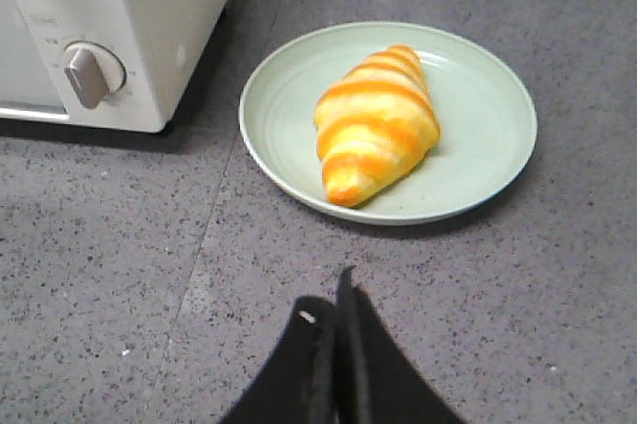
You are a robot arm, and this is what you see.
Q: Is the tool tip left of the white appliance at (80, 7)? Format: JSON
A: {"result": false}
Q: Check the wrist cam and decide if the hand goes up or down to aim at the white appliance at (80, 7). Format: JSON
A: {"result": "up"}
